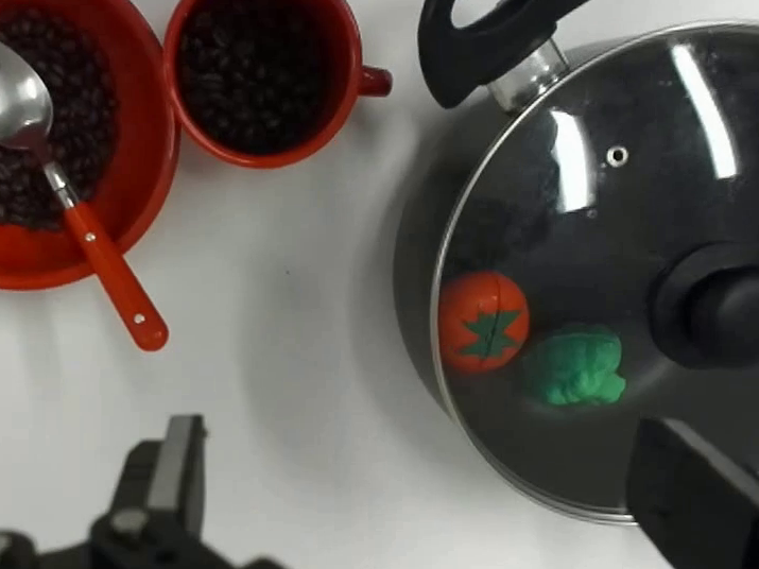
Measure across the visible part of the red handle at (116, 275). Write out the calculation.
Real size ≈ 8.5 cm
Opposite edges: (75, 206), (160, 349)
Apparent size = √((160 - 75)² + (349 - 206)²) = 166 px
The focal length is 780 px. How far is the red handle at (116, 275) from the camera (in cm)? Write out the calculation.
Depth = focal length × real size / apparent size = 780 × 8.5 / 166 = 39.9 cm
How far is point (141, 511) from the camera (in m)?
0.117
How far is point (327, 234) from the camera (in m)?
0.457
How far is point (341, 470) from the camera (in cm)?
50.7
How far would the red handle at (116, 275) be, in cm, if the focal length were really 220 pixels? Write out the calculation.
Depth = focal length × real size / apparent size = 220 × 8.5 / 166 = 11.3 cm
